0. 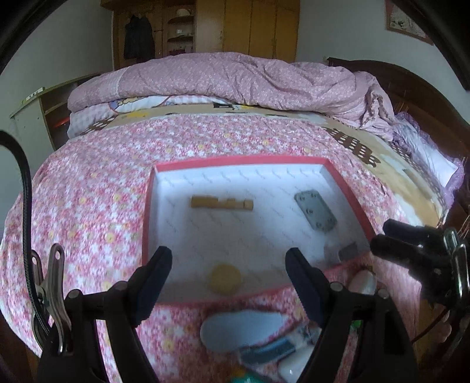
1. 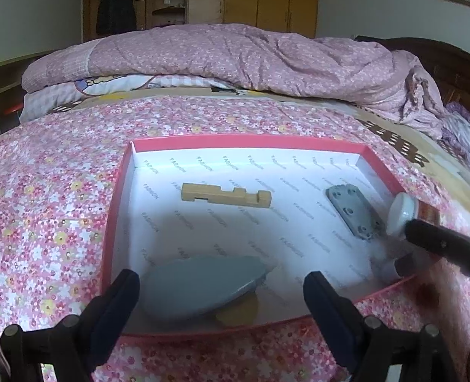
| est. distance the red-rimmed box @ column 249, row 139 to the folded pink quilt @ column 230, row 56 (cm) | 55.4 |
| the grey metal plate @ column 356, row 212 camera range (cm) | 21.1 |
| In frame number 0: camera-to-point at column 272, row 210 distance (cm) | 23.3 |
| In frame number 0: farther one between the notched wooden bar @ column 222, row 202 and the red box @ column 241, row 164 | red box |
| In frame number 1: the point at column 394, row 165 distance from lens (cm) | 27.8 |
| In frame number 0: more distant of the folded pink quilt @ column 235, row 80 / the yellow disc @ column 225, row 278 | folded pink quilt |
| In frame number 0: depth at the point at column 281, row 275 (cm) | 18.1 |
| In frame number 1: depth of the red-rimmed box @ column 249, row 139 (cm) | 24.0 |
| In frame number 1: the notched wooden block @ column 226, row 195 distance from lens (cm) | 19.5 |
